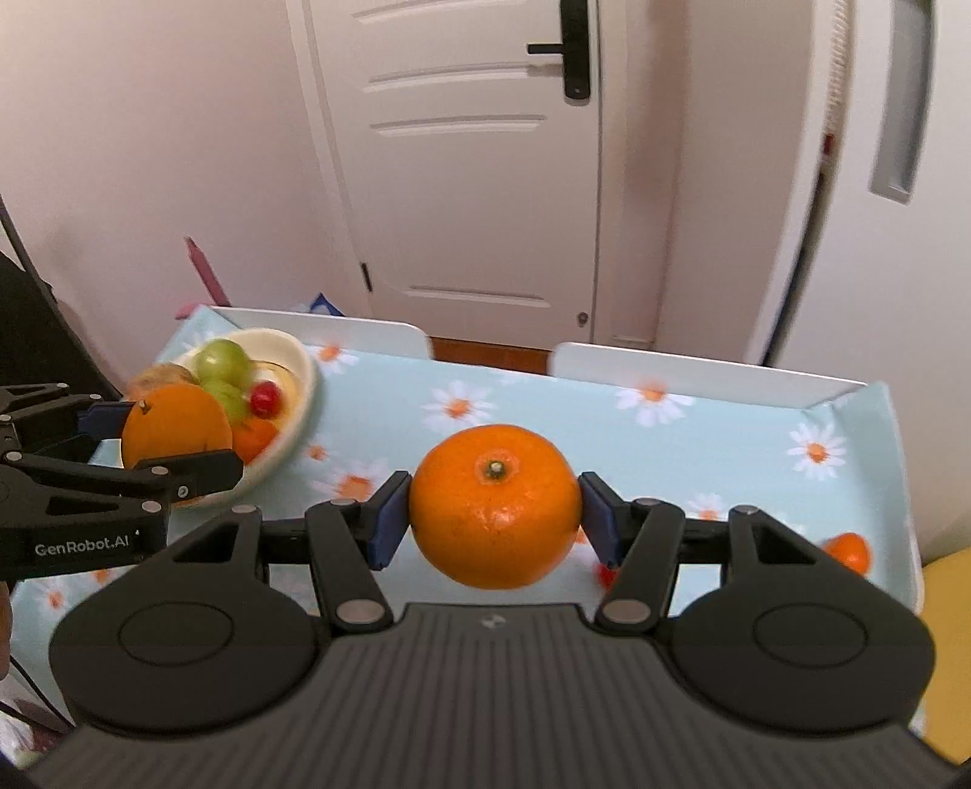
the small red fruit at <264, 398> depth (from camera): 33.6 cm.
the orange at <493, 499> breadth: 4.9 cm.
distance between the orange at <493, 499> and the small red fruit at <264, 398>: 28.6 cm.
